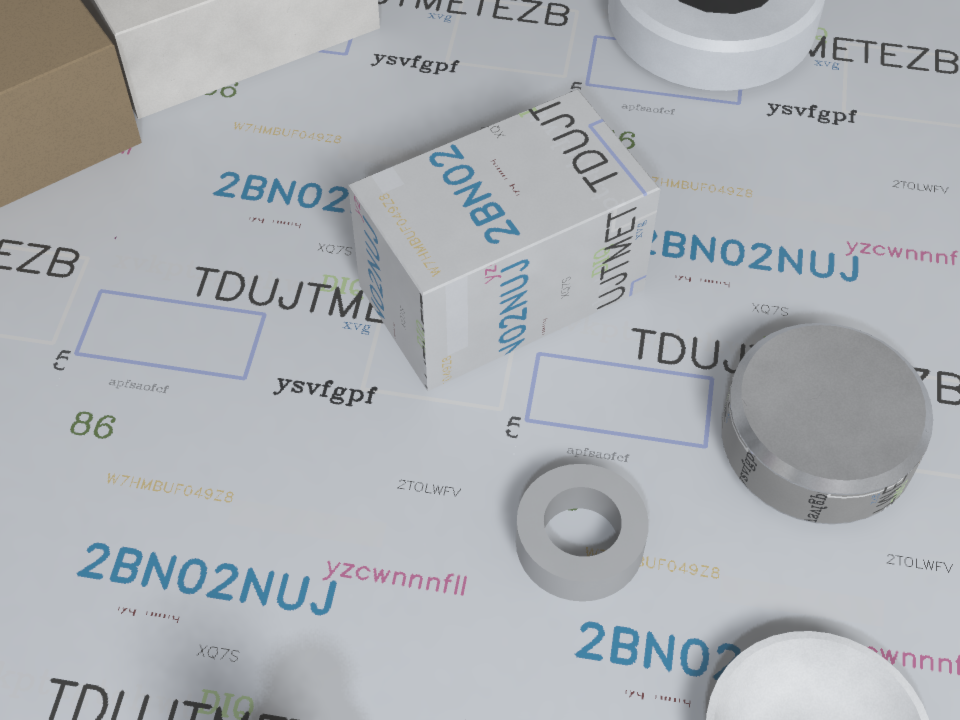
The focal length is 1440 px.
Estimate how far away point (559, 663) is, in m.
0.58
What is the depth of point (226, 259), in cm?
68.8
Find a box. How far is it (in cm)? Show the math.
Position in the image: (503, 236)
Endpoints: (367, 297), (643, 168)
Apparent size = √((643 - 367)² + (297 - 168)²) = 305 px
Actual size ≈ 14.0 cm
Distance = focal length · actual size / apparent size = 1440 · 14.0 / 305 = 66.1 cm
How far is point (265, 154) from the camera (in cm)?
72.5
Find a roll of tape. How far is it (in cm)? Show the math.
Position in the image: (597, 498)
Endpoints: (576, 600), (587, 464)
Apparent size = √((587 - 576)² + (600 - 464)²) = 136 px
Actual size ≈ 5.7 cm
Distance = focal length · actual size / apparent size = 1440 · 5.7 / 136 = 60.4 cm
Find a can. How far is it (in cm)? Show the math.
Position in the image: (826, 423)
Endpoints: (731, 386), (920, 461)
Apparent size = √((920 - 731)² + (461 - 386)²) = 203 px
Actual size ≈ 8.2 cm
Distance = focal length · actual size / apparent size = 1440 · 8.2 / 203 = 58.2 cm
